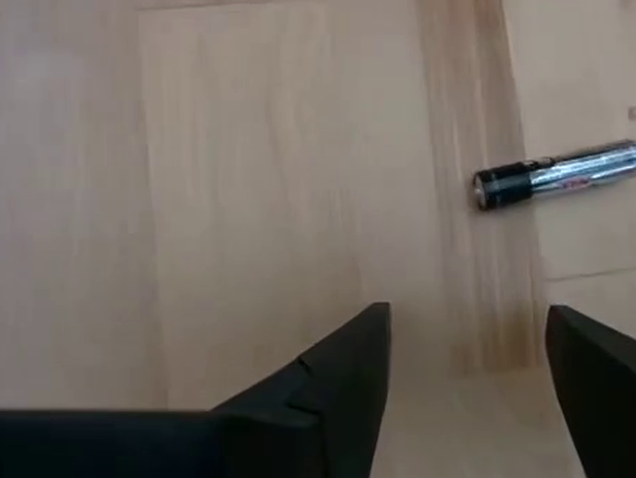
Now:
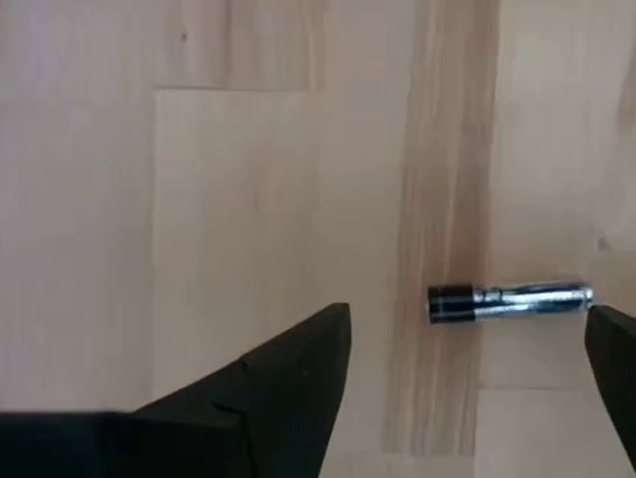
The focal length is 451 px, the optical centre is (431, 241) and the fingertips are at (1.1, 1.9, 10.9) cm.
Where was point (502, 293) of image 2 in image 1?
[557, 163]
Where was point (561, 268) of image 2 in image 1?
[602, 138]
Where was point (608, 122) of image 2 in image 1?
out of view
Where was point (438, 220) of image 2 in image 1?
[468, 110]
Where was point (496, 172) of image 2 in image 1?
[514, 61]
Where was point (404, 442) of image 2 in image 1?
[476, 358]
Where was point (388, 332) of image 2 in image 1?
[436, 232]
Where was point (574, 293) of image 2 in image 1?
[628, 155]
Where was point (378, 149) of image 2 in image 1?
[393, 46]
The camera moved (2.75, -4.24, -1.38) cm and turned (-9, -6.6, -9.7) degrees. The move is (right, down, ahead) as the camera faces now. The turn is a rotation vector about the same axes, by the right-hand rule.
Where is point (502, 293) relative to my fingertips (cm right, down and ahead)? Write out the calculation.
Same point in image 1: (557, 163)
Lens distortion: small
Without the rotation = (557, 163) rotated by (9, 6.6, 9.7) degrees = (640, 112)
Parallax in y = 112 - 293 = -181 px
Pixels from centre = 112 - 241 = -129 px
Depth = (focal length · move down - pixels from centre · move ahead) / parallax = (451 · (-4.24) - (-129) · (-1.38)) / (-181) = (-1912.24 - 178.02) / (-181) = -2090.26 / (-181) = 11.5 cm
Right of the camera = (x - centre x) · depth / focal length = (502 - 431) · 11.5 / 451 = 1.8 cm
Down from the camera = (y - centre y) · depth / focal length = (293 - 241) · 11.5 / 451 = 1.3 cm
Offset = (right, down, depth) - fingertips = (1.8, 1.3, 11.5) - (1.1, 1.9, 10.9) = (0.7, -0.6, 0.6) cm
Between the fingers? maybe
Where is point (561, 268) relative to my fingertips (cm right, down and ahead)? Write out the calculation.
Same point in image 1: (602, 138)
Lens distortion: small
Without the rotation = (602, 138) rotated by (9, 6.6, 9.7) degrees = (697, 91)
Parallax in y = 91 - 268 = -177 px
Pixels from centre = 91 - 241 = -150 px
Depth = (focal length · move down - pixels from centre · move ahead) / parallax = (451 · (-4.24) - (-150) · (-1.38)) / (-177) = (-1912.24 - 207) / (-177) = -2119.24 / (-177) = 12.0 cm
Right of the camera = (x - centre x) · depth / focal length = (561 - 431) · 12.0 / 451 = 3.5 cm
Down from the camera = (y - centre y) · depth / focal length = (268 - 241) · 12.0 / 451 = 0.7 cm
Offset = (right, down, depth) - fingertips = (3.5, 0.7, 12.0) - (1.1, 1.9, 10.9) = (2.4, -1.2, 1.1) cm
Between the fingers? maybe
